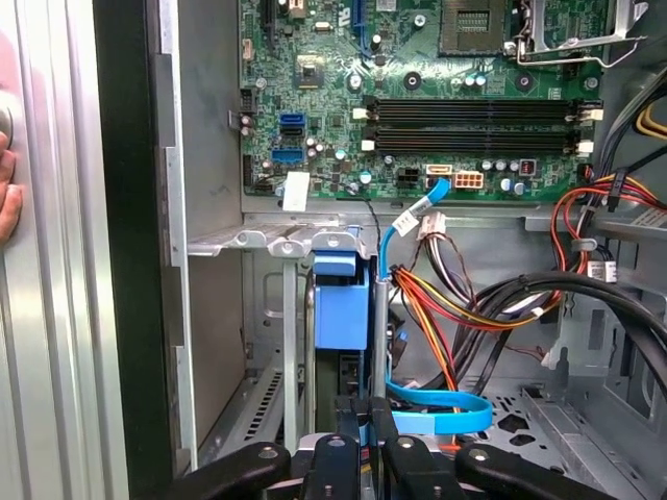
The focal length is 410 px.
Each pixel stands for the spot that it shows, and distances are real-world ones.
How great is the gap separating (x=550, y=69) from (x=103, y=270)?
36.7 cm

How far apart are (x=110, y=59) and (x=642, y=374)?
36.5 centimetres

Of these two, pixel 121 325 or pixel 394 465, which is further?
pixel 121 325

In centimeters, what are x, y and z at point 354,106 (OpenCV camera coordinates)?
(1.5, -10.3, 28.6)

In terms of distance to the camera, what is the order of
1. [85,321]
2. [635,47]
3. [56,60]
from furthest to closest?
[85,321]
[56,60]
[635,47]

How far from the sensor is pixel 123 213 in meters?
0.148

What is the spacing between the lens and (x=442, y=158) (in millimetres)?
287

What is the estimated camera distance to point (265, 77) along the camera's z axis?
286 mm

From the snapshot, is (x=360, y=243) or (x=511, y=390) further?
(x=511, y=390)

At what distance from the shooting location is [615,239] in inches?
10.02

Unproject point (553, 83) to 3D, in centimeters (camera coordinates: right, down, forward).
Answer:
(14.8, -11.6, 27.4)

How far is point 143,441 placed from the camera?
0.532 feet

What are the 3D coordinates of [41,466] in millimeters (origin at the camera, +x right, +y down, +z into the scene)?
(-264, 191, 369)

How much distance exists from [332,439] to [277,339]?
221mm

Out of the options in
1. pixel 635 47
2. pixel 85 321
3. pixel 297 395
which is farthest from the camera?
pixel 85 321

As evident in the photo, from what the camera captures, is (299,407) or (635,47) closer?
(299,407)

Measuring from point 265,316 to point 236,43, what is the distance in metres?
0.201

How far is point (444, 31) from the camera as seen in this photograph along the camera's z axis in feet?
0.896

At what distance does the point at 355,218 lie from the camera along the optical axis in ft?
1.014

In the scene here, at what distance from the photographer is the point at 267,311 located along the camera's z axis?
328mm

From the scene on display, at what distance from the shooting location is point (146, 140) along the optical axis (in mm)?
144

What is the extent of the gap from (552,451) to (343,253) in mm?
198
